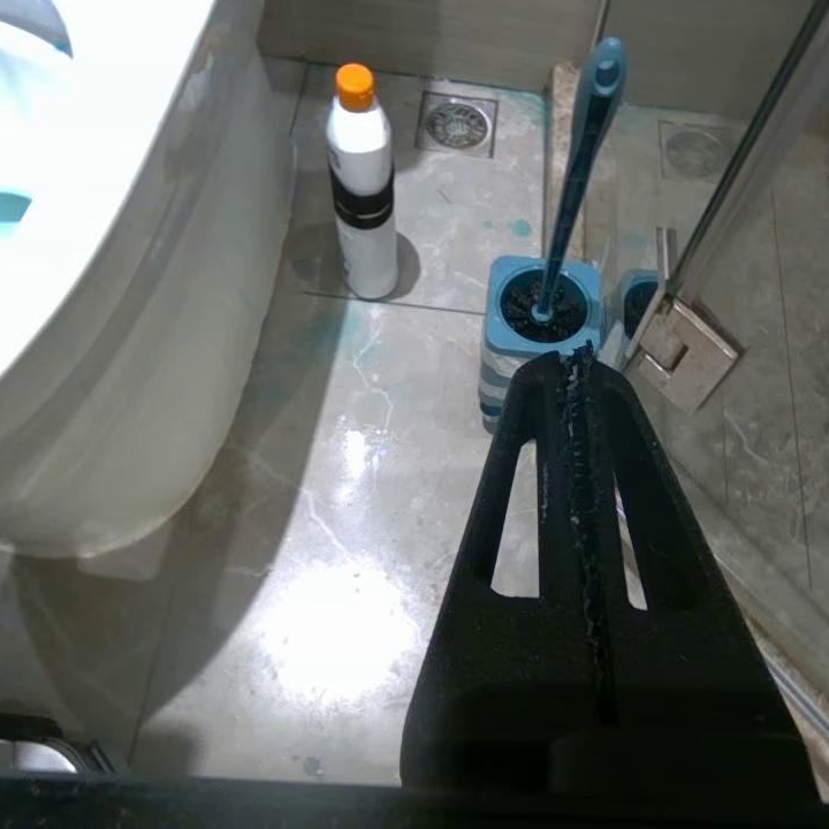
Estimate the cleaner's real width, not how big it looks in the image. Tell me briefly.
It measures about 5.9 cm.
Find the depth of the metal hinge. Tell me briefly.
It's 49.6 cm away.
